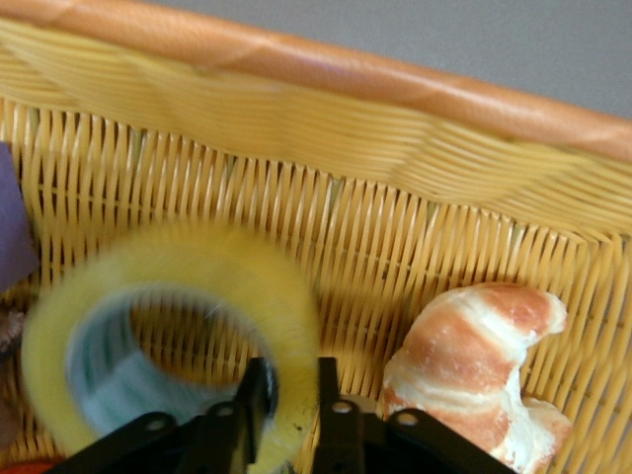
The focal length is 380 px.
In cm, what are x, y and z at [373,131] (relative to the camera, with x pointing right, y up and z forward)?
(1.7, 3.3, 11.7)

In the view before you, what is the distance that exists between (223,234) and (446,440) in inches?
3.91

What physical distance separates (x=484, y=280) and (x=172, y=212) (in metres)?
0.147

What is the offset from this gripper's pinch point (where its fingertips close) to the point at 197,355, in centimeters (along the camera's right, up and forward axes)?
(-5.0, 0.0, 3.0)

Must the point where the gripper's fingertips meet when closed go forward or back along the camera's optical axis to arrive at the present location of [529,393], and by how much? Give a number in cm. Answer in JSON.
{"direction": "forward", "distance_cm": 2.7}

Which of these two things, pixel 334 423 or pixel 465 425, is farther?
pixel 465 425

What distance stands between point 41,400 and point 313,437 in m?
0.124

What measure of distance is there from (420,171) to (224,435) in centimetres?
10.8

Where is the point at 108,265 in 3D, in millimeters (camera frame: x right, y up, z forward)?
(-69, -9, 126)

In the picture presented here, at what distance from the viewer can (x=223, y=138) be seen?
146 millimetres

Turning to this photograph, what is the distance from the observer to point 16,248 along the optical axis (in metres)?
0.164

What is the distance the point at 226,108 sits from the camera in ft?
0.391

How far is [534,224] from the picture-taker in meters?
0.167

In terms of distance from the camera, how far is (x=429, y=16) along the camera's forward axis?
153mm

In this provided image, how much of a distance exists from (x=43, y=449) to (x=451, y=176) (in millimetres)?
251

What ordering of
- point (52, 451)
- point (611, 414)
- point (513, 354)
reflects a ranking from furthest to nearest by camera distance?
1. point (52, 451)
2. point (611, 414)
3. point (513, 354)

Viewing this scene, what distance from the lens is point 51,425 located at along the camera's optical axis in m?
0.141

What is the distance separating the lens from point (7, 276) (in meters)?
0.160

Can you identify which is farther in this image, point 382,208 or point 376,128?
point 382,208

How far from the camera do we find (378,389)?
0.199 meters

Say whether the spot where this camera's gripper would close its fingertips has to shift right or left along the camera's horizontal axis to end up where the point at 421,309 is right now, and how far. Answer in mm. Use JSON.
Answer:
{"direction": "right", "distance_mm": 60}

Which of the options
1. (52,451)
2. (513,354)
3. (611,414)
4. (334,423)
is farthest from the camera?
(52,451)

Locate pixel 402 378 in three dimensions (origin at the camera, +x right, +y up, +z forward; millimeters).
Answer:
(36, -59, 161)

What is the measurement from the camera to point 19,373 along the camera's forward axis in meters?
0.189

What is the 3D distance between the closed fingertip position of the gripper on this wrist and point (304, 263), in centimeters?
5.0

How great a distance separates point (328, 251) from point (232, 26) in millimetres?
104

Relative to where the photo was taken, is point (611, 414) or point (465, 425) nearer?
point (465, 425)
